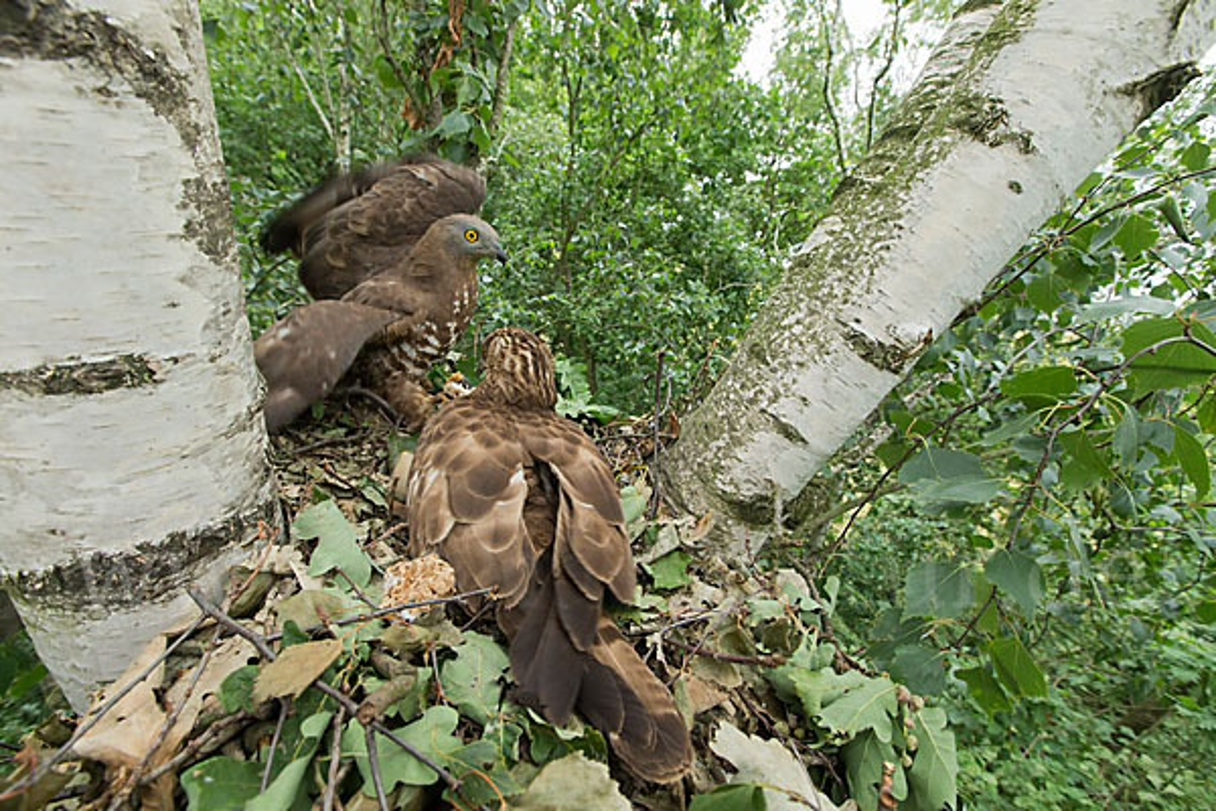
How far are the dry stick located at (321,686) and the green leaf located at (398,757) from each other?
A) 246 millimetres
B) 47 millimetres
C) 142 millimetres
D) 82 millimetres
D

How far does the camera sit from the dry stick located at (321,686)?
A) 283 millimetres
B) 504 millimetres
B

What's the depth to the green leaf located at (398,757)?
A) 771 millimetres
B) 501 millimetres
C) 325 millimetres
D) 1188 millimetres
B

